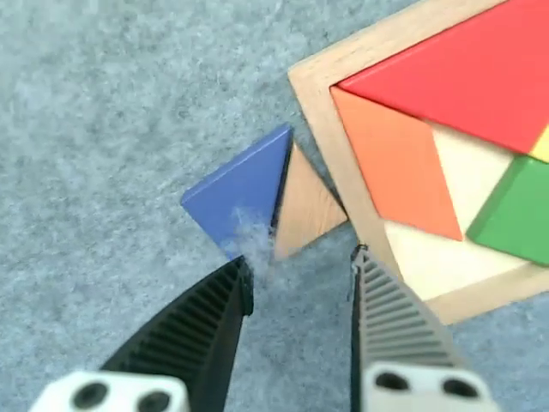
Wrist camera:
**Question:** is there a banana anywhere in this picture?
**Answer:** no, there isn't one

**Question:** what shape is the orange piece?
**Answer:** it's a parallelogram.

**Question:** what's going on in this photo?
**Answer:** a gripper with two dark ribbed fingers is near a blue piece and a tan piece on a grey surface, beside a wooden tray holding red, orange, green and yellow pieces.

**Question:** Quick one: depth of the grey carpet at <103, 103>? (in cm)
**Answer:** 13.2

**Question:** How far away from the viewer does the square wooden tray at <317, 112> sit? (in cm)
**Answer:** 12.4

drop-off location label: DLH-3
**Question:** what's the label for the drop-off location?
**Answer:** the drop-off location label is DLH-3.

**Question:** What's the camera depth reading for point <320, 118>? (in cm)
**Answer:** 12.5

